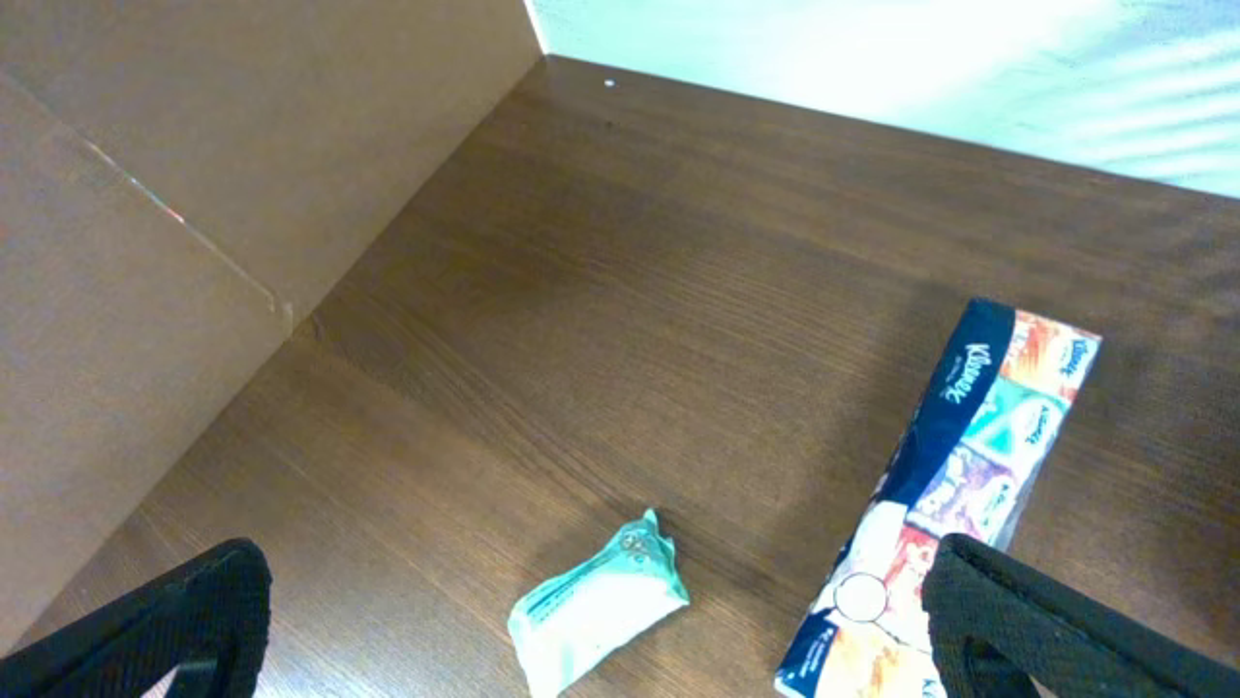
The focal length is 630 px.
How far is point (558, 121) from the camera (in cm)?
67.1
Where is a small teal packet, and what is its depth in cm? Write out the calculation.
Position in the image: (595, 603)
Endpoints: (519, 659), (673, 552)
Size in pixels = sqrt((673 - 519)^2 + (659 - 552)^2) = 188 px
Actual size: about 11.1 cm
Depth = focal length * actual size / size in pixels = 630 * 11.1 / 188 = 37.2 cm
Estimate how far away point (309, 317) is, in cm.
60.6
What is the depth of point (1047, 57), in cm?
44.4
